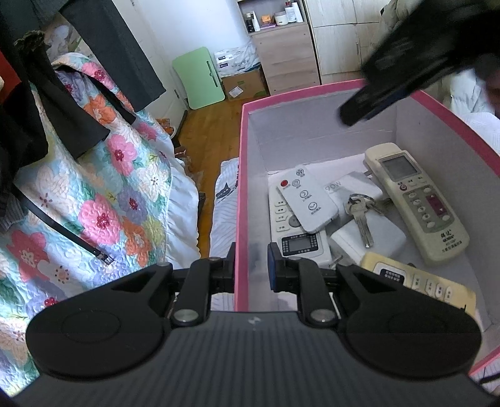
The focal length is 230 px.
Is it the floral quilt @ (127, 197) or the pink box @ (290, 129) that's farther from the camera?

floral quilt

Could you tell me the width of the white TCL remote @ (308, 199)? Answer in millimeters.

39

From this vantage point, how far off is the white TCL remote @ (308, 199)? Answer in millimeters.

234

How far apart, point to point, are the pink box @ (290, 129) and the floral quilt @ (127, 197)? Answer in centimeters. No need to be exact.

73

